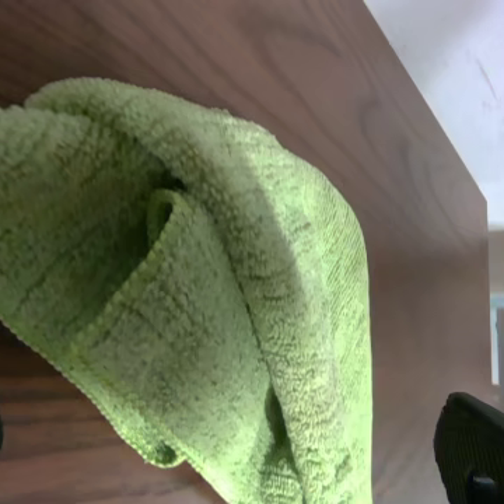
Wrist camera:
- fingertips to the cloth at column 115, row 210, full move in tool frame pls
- left by 25 mm, up by 30 mm, forward by 41 mm
